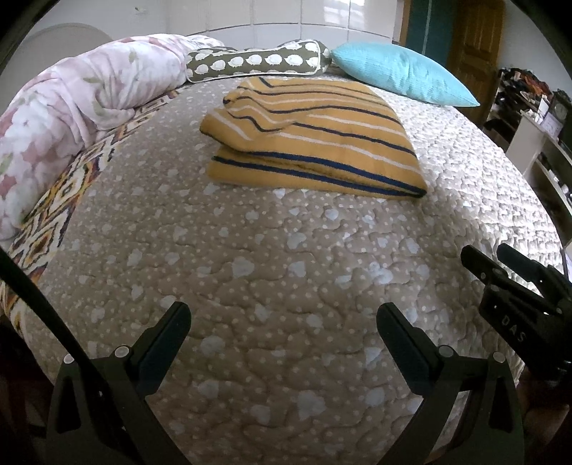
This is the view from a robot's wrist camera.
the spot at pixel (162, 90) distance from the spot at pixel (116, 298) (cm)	62
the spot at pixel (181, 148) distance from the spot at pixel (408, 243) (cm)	28
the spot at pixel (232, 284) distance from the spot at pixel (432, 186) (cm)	23
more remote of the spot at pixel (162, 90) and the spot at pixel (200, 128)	spot at pixel (162, 90)
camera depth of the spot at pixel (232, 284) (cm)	14
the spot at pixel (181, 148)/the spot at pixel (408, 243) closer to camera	spot at pixel (408, 243)
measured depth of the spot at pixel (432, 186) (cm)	20
